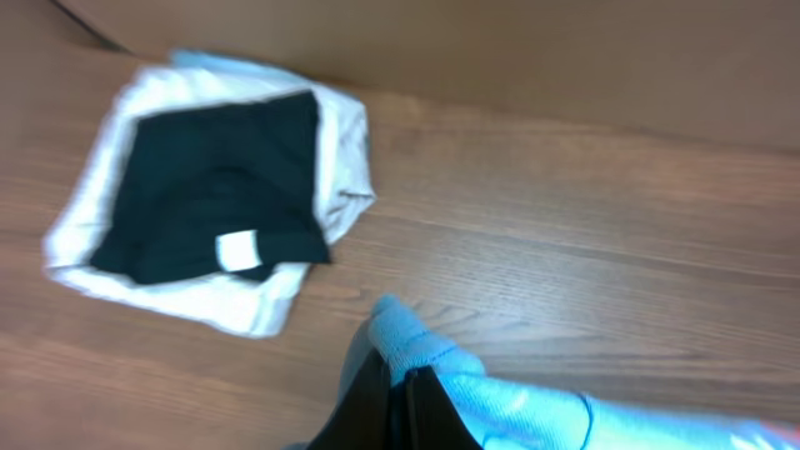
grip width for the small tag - 1.4 in
